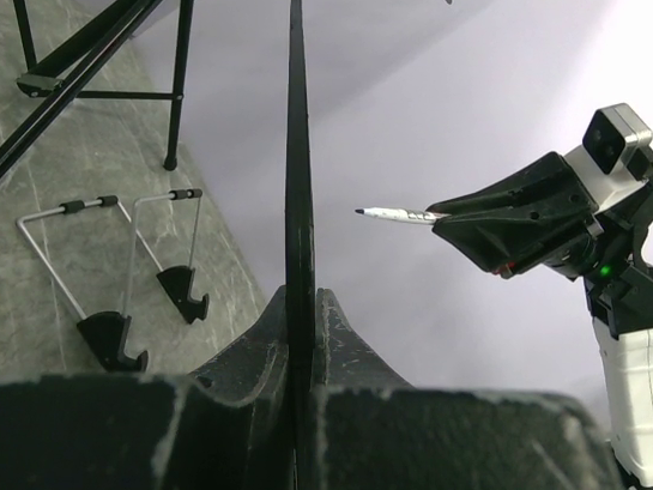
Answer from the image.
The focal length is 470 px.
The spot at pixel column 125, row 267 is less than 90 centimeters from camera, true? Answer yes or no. Yes
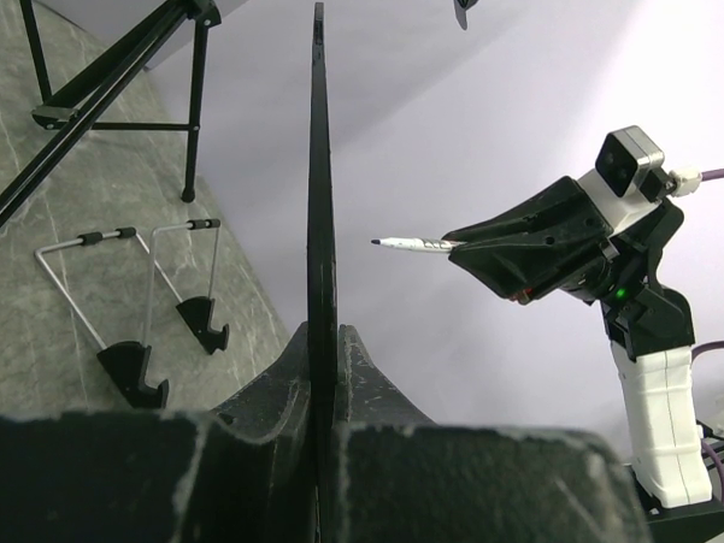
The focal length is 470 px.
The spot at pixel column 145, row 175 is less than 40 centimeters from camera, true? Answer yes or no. No
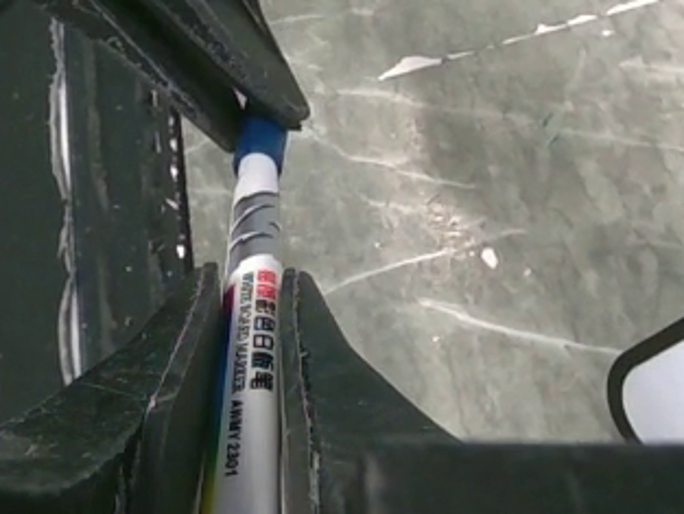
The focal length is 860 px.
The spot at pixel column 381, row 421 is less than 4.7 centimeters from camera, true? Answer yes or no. No
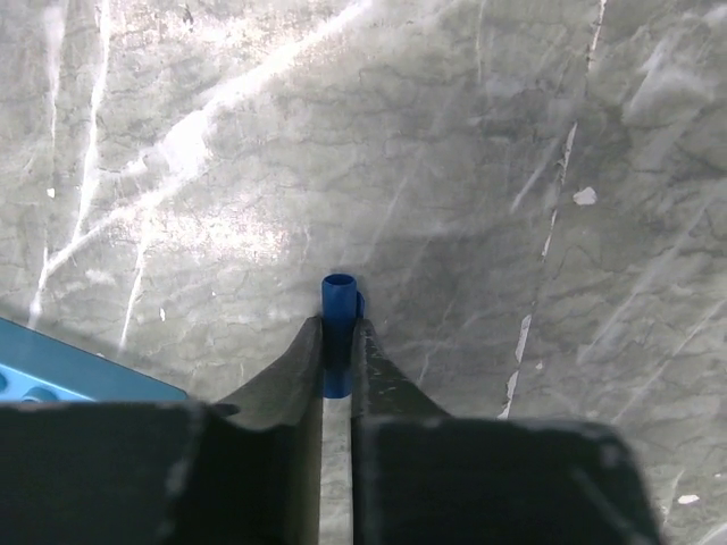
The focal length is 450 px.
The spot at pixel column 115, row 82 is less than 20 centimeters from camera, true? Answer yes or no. Yes
